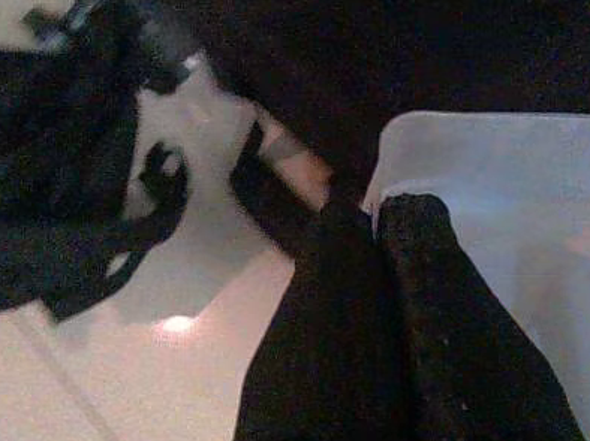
distance from camera to the spot at x=129, y=248 (cm): 52.7
depth at the spot at x=62, y=50 (cm): 59.9
which nearer the spot at x=24, y=275 or the spot at x=60, y=60: spot at x=24, y=275
the spot at x=104, y=235 depth estimate (cm): 50.6
